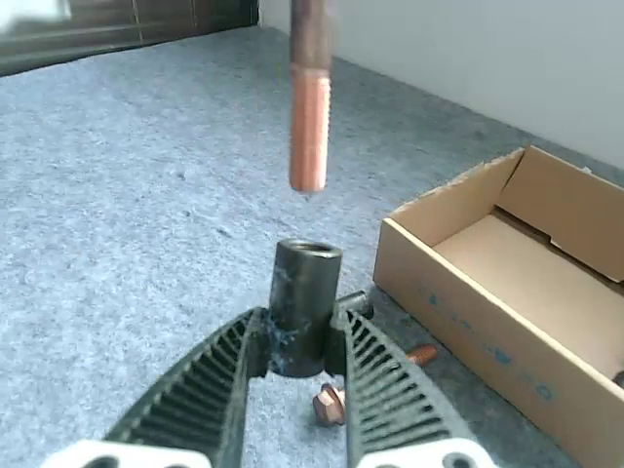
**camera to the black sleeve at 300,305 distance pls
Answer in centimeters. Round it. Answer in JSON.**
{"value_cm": 11}

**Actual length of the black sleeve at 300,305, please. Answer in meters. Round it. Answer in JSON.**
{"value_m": 0.04}

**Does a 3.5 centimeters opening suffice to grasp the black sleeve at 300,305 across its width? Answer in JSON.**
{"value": true}

